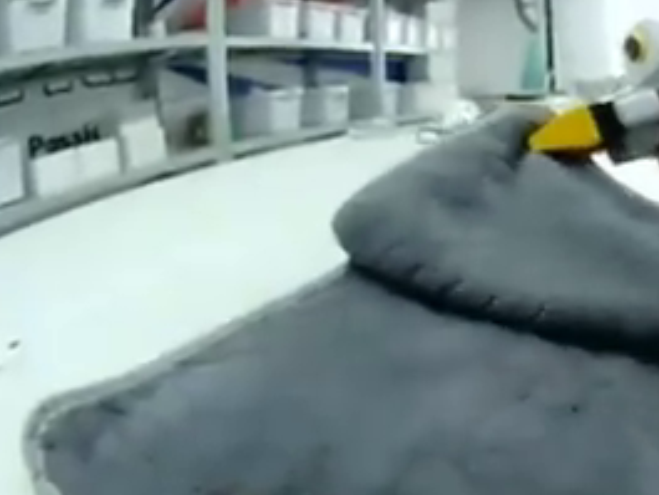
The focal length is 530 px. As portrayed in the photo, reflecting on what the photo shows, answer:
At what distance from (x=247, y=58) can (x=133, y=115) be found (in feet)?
3.519

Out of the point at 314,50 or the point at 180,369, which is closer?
the point at 180,369

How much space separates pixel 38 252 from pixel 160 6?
107.19 inches

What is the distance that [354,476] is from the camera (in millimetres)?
145

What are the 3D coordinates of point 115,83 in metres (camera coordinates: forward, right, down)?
(2.670, -1.225, -0.913)

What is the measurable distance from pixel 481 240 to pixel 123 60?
9.572 ft

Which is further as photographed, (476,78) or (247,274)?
(476,78)

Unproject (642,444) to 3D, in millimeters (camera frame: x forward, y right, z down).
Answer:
(134, 95, 61)

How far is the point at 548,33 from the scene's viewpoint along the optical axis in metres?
1.990

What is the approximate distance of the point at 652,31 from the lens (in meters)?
0.312

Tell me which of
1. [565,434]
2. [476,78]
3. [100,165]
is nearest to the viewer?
[565,434]

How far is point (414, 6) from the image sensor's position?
4.581 meters

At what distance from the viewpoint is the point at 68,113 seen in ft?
8.087

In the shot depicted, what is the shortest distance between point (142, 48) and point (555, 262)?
226.6 cm

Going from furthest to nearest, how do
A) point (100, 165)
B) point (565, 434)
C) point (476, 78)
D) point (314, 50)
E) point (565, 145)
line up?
point (476, 78), point (314, 50), point (100, 165), point (565, 145), point (565, 434)

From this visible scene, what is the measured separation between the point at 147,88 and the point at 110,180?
82.1 centimetres

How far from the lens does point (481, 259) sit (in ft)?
0.809

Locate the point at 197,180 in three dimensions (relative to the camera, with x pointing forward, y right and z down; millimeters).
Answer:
(960, -249, -127)

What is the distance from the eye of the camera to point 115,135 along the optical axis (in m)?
2.451

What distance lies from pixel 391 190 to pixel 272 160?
32.47 inches

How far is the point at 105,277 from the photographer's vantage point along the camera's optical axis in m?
0.413

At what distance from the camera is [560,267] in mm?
227
